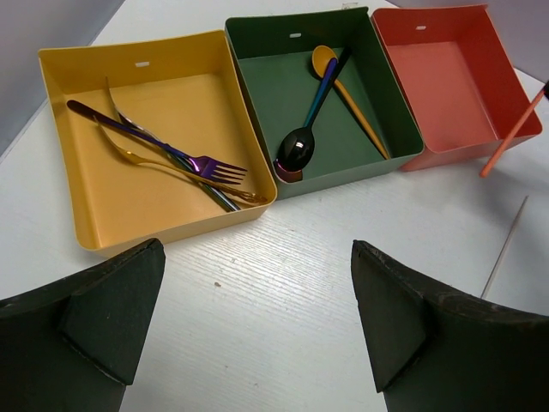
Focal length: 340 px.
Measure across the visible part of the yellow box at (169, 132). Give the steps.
Actual span: about 18.5 cm
Opposite edges: (64, 155), (248, 116)
Span in pixels = sqrt((248 - 64)^2 + (155 - 116)^2) = 188 px
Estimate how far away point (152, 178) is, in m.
0.363
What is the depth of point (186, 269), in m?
0.347
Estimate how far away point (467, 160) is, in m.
0.461
